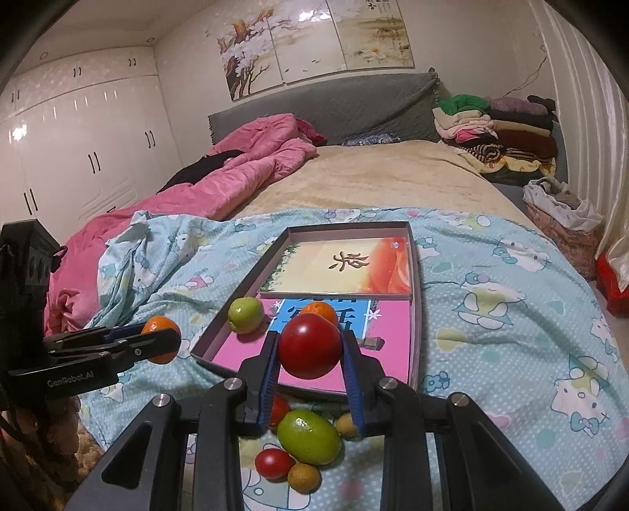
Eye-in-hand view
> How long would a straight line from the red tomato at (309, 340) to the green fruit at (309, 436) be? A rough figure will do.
approximately 11cm
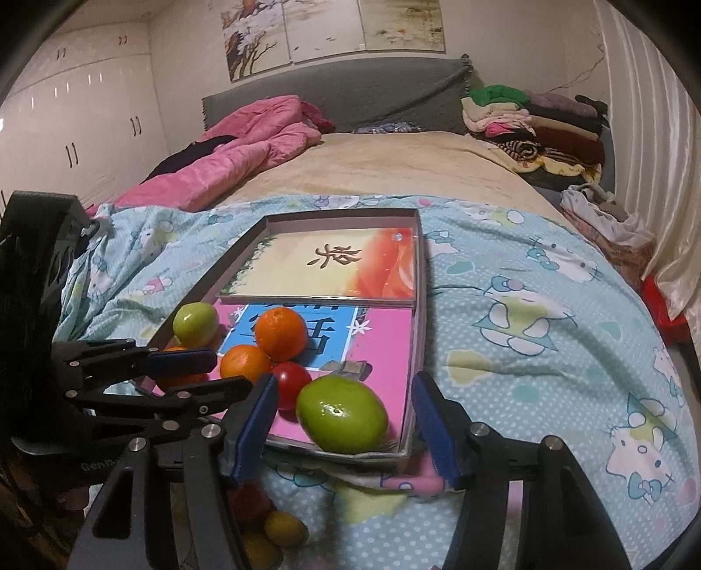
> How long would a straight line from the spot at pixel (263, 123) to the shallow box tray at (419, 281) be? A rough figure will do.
approximately 160cm
